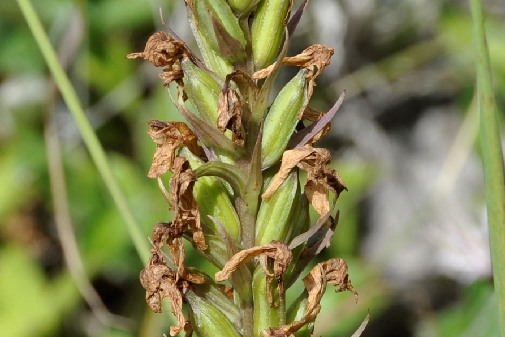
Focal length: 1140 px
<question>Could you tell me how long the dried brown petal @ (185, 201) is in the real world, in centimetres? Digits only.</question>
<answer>1.1</answer>
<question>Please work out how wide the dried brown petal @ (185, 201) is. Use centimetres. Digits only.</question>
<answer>0.3</answer>
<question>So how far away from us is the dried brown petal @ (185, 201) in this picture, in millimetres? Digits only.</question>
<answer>133</answer>
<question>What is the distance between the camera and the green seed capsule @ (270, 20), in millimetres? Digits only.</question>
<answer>131</answer>
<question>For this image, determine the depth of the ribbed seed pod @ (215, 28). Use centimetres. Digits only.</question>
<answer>12.8</answer>
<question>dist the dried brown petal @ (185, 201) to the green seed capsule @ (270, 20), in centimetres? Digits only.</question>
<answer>2.3</answer>
